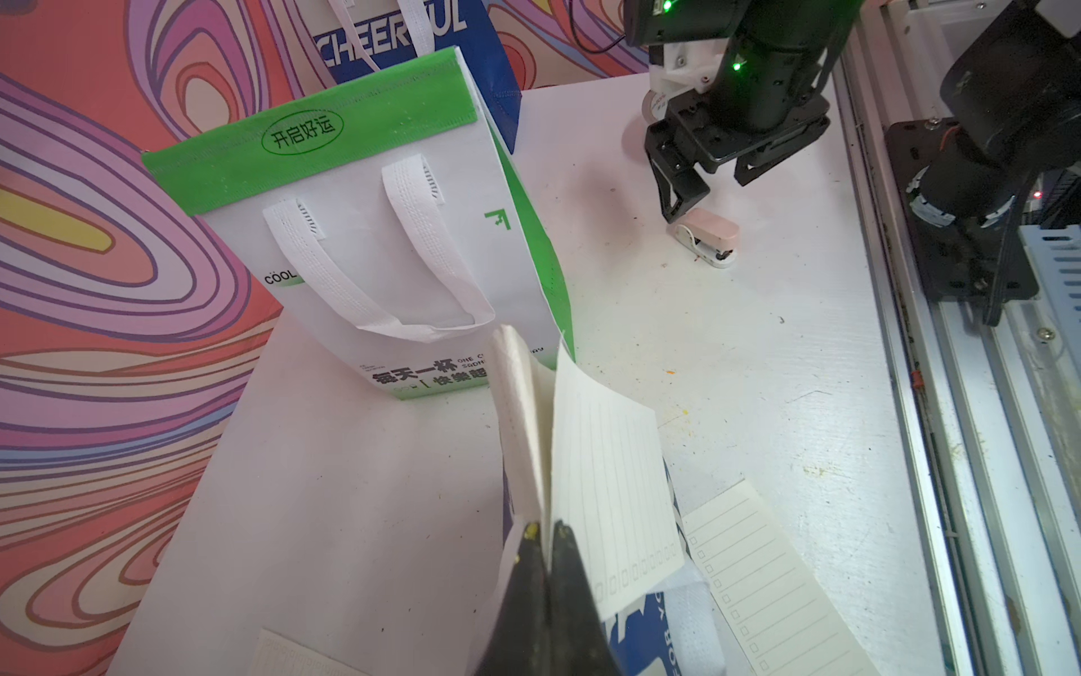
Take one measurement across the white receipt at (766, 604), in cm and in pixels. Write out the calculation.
Physical span ≈ 6.9 cm
Edges: (731, 628), (811, 574)
Apparent span = √((811 − 731)² + (628 − 574)²) = 97 px
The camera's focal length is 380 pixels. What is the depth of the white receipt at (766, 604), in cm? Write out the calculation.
Depth = focal length × physical span / apparent span = 380 × 6.9 / 97 = 27.0 cm
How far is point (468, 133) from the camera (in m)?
0.20
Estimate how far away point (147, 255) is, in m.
0.42
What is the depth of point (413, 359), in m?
0.35
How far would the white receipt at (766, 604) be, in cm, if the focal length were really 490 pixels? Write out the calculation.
Depth = focal length × physical span / apparent span = 490 × 6.9 / 97 = 34.9 cm
